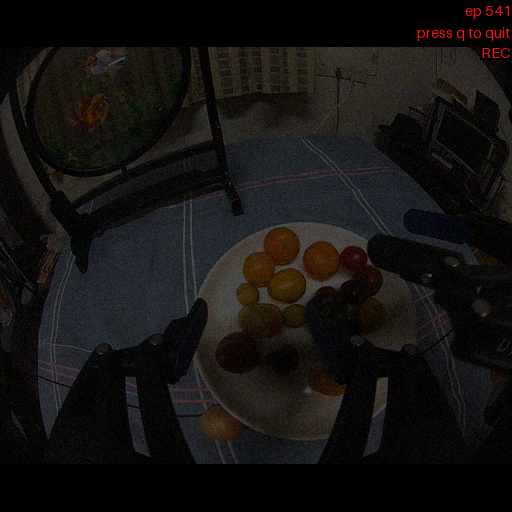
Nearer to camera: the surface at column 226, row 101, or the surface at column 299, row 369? The surface at column 299, row 369.
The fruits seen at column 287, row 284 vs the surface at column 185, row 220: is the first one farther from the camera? No.
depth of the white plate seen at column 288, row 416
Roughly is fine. About 138 millimetres.
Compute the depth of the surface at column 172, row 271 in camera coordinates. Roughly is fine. About 262 millimetres.
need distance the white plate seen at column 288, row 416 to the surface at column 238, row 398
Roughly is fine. About 53 millimetres.
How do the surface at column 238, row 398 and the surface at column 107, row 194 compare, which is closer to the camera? The surface at column 238, row 398.
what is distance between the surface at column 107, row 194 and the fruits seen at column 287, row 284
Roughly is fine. About 511 millimetres.
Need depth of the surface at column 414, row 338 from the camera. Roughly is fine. About 149 millimetres.
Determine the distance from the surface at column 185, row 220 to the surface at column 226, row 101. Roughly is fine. About 739 millimetres.
